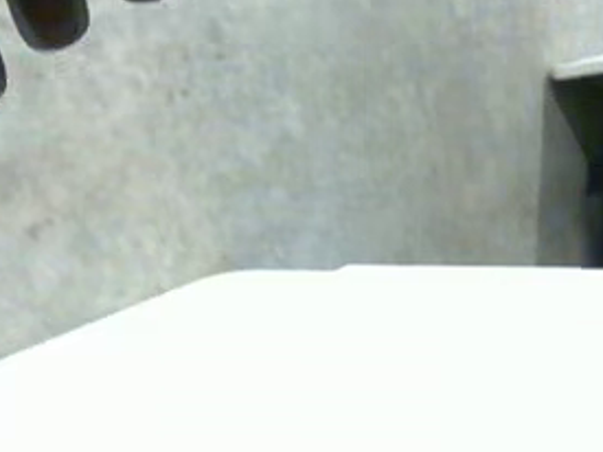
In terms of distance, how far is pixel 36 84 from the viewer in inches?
32.68

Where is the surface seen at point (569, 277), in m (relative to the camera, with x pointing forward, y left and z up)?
(0.735, -0.229, -0.045)

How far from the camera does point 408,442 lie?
1.507 ft

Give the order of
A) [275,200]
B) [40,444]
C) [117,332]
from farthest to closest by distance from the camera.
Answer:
[275,200]
[117,332]
[40,444]

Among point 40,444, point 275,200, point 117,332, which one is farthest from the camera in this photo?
point 275,200

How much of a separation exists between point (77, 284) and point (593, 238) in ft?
4.35

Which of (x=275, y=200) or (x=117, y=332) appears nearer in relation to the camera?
(x=117, y=332)

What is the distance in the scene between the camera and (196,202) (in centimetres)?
99.0

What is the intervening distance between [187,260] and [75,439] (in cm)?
44.3

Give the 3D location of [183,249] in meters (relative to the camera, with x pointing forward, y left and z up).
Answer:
(0.970, 0.133, -0.027)

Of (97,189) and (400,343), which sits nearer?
(400,343)

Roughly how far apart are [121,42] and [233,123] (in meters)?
0.18

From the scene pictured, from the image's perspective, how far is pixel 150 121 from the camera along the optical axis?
0.94 metres

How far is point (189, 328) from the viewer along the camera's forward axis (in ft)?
2.54

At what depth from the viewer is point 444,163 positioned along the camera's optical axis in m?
1.42

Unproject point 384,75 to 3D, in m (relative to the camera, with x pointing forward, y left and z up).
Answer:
(1.293, -0.123, 0.220)

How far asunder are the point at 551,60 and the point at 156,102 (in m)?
1.07

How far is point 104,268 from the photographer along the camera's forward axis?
885 millimetres

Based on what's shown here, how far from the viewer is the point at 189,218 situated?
0.98 meters

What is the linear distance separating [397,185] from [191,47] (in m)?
0.44

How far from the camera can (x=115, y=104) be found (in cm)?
90.2

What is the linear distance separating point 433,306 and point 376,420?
0.23 metres

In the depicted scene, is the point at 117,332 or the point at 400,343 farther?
the point at 117,332
